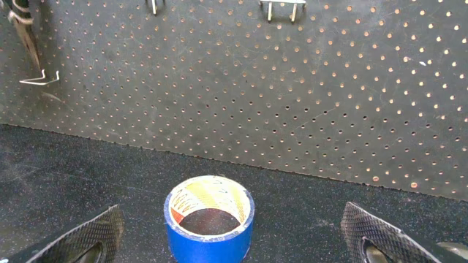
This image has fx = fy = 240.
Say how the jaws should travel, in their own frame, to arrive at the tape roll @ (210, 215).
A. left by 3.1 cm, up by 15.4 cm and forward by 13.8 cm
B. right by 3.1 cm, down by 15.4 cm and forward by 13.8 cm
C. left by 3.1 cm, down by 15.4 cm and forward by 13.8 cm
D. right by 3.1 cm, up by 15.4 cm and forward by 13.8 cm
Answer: C
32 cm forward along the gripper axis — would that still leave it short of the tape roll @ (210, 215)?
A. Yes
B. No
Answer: B
